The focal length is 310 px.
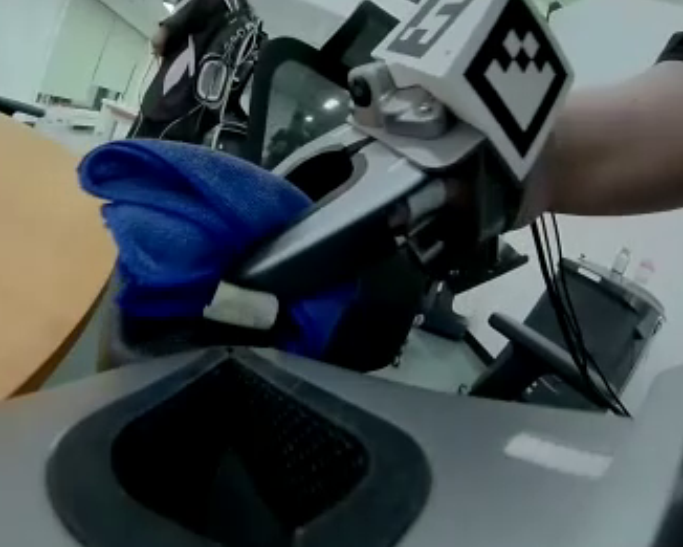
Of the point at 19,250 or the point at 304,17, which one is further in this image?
the point at 304,17

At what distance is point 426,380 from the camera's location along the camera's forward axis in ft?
7.022

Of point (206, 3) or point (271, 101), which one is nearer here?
point (271, 101)

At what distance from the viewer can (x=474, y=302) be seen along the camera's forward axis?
311.3cm

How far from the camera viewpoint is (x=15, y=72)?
2034mm

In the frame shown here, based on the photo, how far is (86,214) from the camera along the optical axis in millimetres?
277

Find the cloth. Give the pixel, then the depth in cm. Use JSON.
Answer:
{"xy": [181, 223], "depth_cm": 10.6}

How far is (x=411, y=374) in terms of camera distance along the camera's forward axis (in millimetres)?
2120

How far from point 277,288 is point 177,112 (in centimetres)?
102.5

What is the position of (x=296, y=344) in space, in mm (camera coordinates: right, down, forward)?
(-20, 34, 152)

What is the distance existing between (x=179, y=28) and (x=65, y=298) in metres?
1.115

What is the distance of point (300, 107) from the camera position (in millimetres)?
471

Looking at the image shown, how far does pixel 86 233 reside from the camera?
0.247 metres

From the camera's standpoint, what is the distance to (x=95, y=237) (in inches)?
9.90

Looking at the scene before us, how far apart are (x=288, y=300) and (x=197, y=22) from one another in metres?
1.163

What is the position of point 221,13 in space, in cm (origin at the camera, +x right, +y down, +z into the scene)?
(-35.5, -89.2, 79.8)

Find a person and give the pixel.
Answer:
(216, 47)

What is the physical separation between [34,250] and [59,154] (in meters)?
0.370

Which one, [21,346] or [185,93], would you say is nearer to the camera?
[21,346]
